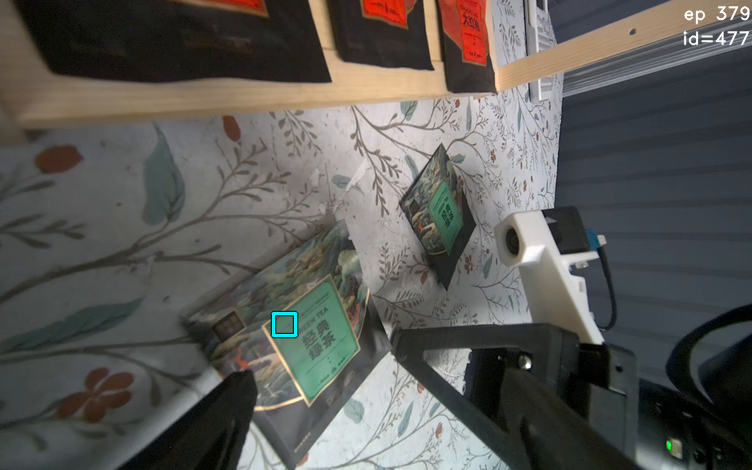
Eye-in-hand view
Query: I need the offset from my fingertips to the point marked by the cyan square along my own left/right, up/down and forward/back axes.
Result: 1.6 in left, 0.0 in up and 1.1 in forward.
